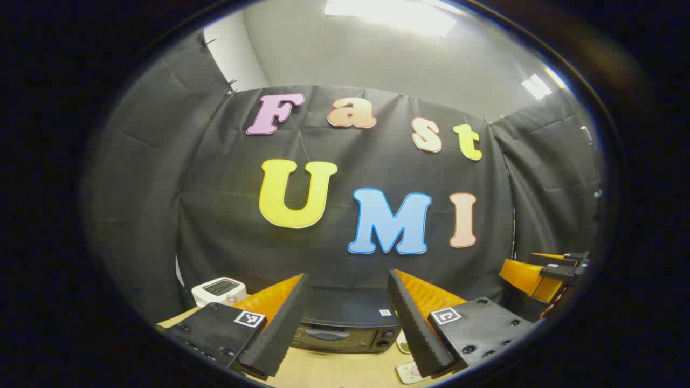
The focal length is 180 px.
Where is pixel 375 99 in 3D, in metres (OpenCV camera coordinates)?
(0.163, -0.619, 0.801)

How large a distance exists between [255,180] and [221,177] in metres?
0.211

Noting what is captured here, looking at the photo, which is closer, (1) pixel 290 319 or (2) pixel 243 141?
(1) pixel 290 319

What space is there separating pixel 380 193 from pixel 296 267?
503 millimetres

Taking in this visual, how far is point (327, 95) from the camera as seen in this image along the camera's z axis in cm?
80.6

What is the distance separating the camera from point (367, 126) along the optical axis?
77.5cm

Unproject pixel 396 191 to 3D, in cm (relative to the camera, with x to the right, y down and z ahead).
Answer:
(21.8, -3.4, 72.1)

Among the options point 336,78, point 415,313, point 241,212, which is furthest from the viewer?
point 336,78

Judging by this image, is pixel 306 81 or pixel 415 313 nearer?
pixel 415 313

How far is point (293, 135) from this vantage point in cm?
75.8

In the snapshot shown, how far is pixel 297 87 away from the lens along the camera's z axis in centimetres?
81.8

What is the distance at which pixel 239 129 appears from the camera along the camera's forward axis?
750 mm

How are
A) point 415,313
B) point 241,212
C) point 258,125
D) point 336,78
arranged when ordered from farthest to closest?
1. point 336,78
2. point 258,125
3. point 241,212
4. point 415,313

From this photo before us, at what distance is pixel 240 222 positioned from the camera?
666 mm

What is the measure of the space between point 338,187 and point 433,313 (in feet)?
2.194

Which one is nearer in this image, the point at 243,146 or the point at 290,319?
the point at 290,319

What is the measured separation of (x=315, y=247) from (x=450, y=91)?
2.493 metres

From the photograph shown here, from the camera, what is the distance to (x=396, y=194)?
719 millimetres

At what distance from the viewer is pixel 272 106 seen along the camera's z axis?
0.794 m

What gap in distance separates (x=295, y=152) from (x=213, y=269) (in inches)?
32.12

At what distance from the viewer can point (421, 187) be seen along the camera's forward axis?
726 mm

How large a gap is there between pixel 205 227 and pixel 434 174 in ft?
3.868

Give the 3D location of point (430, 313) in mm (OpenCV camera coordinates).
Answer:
(46, 71, 64)
